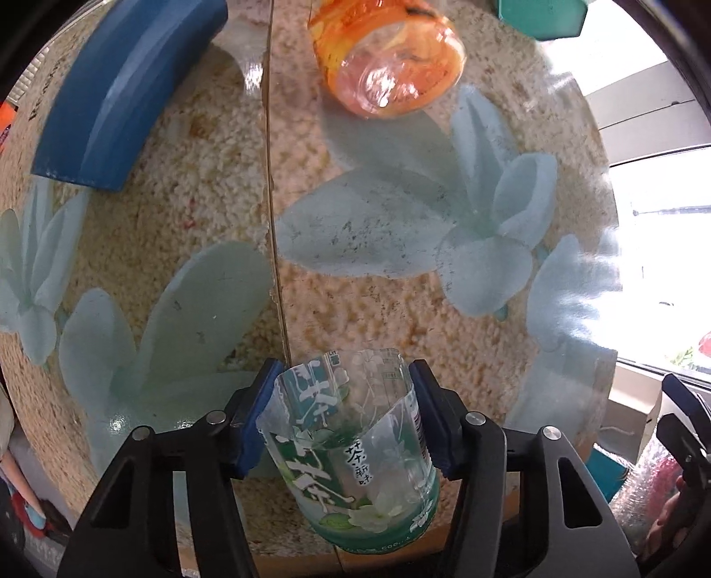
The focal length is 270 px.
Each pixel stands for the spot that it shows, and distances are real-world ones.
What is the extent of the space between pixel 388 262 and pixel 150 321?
0.126 m

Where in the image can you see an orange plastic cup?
(386,58)

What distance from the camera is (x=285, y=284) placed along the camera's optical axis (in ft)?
0.406

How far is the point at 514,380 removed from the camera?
15.4 cm

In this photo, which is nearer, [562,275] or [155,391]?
[155,391]

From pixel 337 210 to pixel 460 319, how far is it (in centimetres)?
8.7

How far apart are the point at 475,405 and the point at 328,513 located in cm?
11.7

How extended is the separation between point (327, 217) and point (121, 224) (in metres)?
0.114

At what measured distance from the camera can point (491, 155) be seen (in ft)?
0.447

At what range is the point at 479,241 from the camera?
139mm

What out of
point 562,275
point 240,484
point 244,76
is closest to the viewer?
point 244,76

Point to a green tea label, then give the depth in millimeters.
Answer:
(355,449), 68 millimeters

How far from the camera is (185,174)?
0.109 m

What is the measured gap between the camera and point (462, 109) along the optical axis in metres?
0.131

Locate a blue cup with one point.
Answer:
[119,93]

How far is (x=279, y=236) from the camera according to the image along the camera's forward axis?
121mm

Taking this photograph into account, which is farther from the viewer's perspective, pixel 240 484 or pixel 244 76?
pixel 240 484

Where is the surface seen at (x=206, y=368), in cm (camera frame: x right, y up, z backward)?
(-7.2, -3.7, -12.1)

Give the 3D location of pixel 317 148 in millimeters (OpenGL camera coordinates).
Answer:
(-16, 72, -120)

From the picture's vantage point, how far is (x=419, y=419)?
0.080 m
